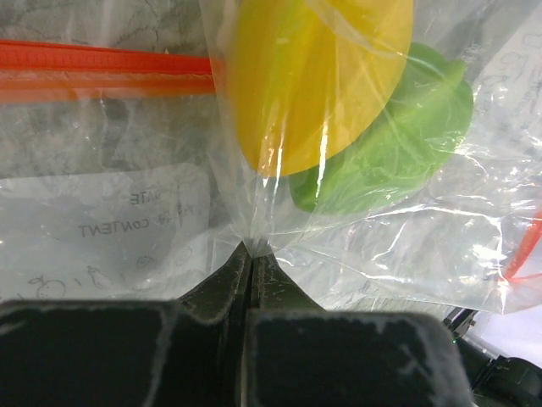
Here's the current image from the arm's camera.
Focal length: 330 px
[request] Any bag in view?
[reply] Yes.
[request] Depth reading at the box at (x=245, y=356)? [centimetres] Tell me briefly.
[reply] I can't find the box in this picture.
